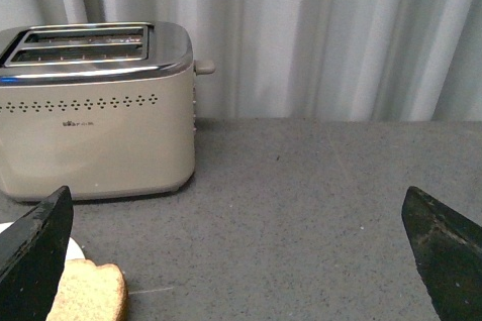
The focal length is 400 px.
Q: What's the horizontal offset of the light brown wholewheat bread slice at (87, 314) from the tool tip in this view?
A: left: 10.1 centimetres
Q: If we only count the gripper's forward direction, how far is the light brown wholewheat bread slice at (87, 314) from the fingertips?
A: approximately 12.8 centimetres
Q: Estimate the vertical offset, in the gripper's own frame, from the end-effector axis to the light brown wholewheat bread slice at (87, 314).
A: down: 25.2 centimetres
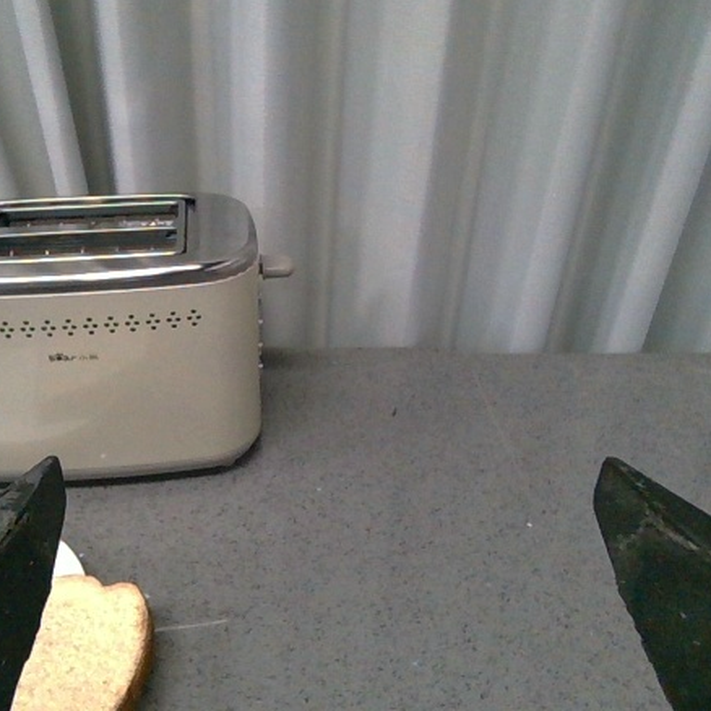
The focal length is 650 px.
Q: What's the horizontal offset of the light brown wholewheat bread slice at (88, 663) from the tool tip in this view?
A: left: 10.1 centimetres
Q: If we only count the gripper's forward direction, how far is the light brown wholewheat bread slice at (88, 663) from the fingertips?
A: approximately 12.9 centimetres
Q: Estimate the vertical offset, in the gripper's own frame, from the end-effector axis to the light brown wholewheat bread slice at (88, 663).
A: down: 25.2 centimetres
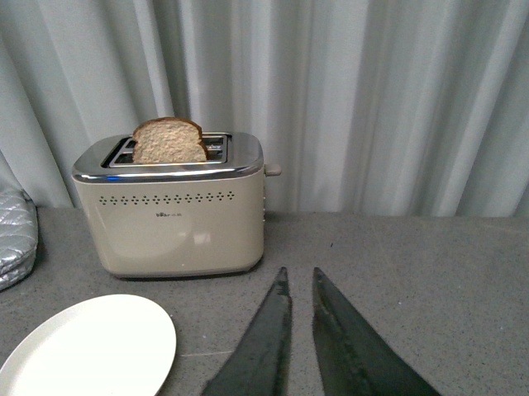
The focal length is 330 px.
Q: What's the horizontal offset of the light brown wholewheat bread slice at (168, 139) from the tool tip in this view?
A: left: 13.8 centimetres
Q: If we only count the gripper's forward direction, how far is the light brown wholewheat bread slice at (168, 139) from the fingertips?
A: approximately 34.5 centimetres
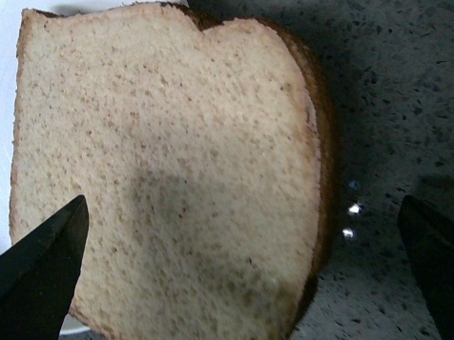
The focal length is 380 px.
Q: What's the horizontal offset of the light brown wholewheat bread slice at (188, 123) from the tool tip in this view?
A: left: 1.2 centimetres
Q: If we only count the gripper's forward direction, how far is the light brown wholewheat bread slice at (188, 123) from the fingertips?
A: approximately 1.6 centimetres
